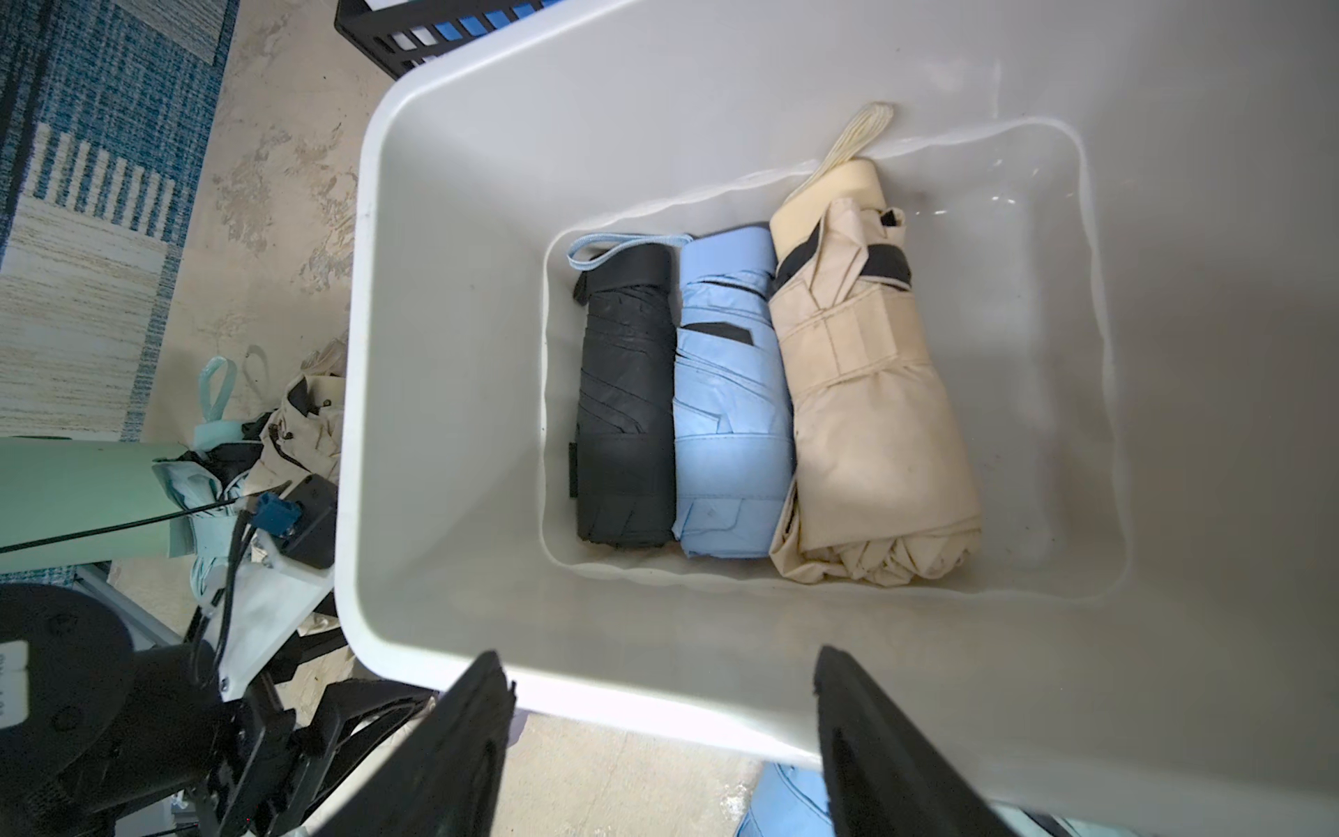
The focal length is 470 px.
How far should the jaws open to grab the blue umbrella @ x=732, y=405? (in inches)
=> About 2.3 in, judging by the image.
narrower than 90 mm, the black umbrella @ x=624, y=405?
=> yep
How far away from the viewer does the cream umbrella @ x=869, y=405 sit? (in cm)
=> The camera is 19.6 cm from the cream umbrella @ x=869, y=405.
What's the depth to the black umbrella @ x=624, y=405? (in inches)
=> Estimated at 10.1 in.
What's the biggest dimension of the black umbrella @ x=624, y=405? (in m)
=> 0.158 m end to end.
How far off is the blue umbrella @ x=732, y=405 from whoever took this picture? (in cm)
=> It's about 23.1 cm away.
